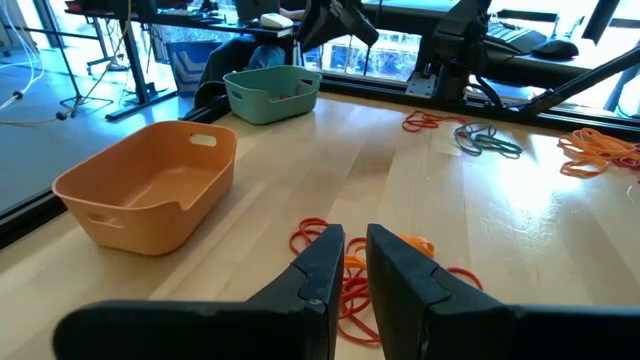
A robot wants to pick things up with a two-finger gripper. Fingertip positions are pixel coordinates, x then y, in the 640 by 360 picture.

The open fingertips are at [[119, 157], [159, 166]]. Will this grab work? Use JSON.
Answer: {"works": true}

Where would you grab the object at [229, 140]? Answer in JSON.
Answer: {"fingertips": [[205, 180], [245, 190]]}

